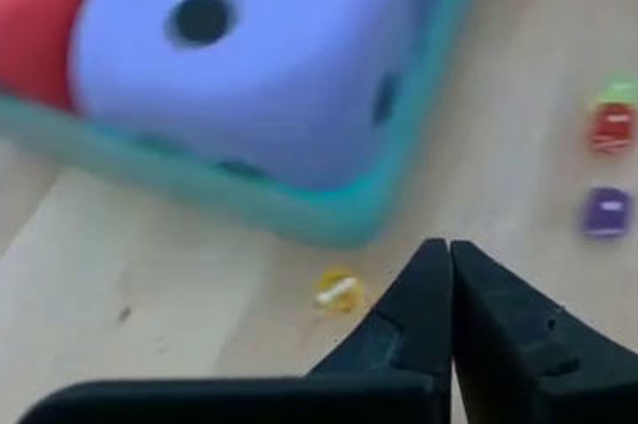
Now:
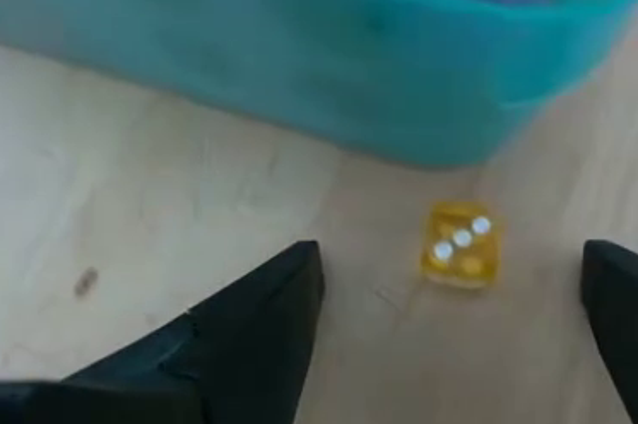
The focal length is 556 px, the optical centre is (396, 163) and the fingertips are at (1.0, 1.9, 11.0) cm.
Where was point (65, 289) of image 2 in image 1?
[113, 319]
